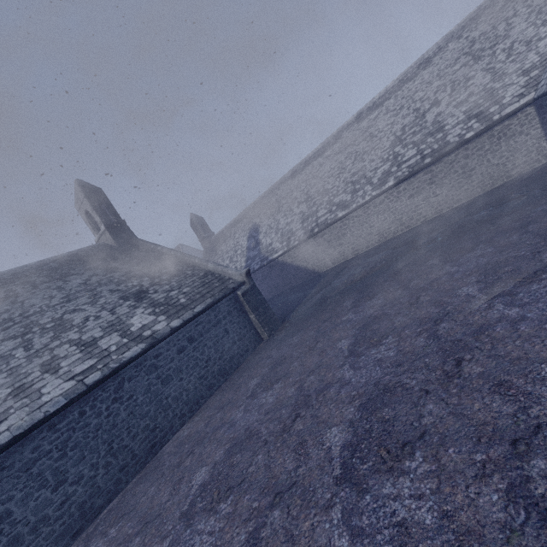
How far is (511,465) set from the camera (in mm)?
2889

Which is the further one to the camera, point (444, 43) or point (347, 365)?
point (444, 43)

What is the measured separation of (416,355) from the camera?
17.8 feet

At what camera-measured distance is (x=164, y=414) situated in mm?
8852

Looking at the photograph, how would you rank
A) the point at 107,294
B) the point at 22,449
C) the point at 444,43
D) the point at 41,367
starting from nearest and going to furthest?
1. the point at 22,449
2. the point at 41,367
3. the point at 107,294
4. the point at 444,43

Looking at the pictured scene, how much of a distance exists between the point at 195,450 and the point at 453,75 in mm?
22230

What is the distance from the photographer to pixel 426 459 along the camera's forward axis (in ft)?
11.4

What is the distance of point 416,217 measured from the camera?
1644 cm

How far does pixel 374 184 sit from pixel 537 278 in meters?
13.3

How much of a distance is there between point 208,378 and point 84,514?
4681mm

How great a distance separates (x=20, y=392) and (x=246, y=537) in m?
7.25

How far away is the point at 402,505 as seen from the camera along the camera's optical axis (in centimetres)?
314

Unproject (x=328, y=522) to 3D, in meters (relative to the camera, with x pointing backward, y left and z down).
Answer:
(-3.45, -0.70, 3.14)

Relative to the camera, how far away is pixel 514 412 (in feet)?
11.0

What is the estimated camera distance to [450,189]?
49.4 ft

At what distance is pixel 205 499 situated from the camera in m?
5.17

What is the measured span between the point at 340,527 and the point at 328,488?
58 centimetres

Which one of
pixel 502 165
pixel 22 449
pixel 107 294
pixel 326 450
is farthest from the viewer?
pixel 502 165

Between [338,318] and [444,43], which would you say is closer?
[338,318]

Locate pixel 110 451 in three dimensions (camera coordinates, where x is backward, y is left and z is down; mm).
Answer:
(-7566, 4504, 4930)

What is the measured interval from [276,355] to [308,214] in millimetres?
13922

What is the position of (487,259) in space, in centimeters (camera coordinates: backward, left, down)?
(-740, -579, -38)

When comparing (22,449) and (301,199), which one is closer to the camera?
(22,449)
